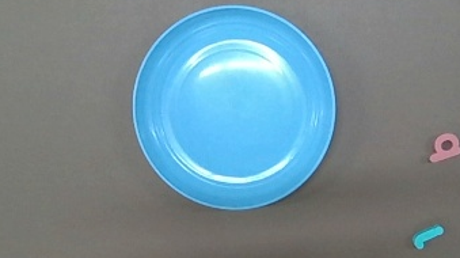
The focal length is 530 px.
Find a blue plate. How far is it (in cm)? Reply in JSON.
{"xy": [234, 106], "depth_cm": 53.0}
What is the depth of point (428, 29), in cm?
51.7
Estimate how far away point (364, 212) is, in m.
0.55
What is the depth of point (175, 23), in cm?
52.6
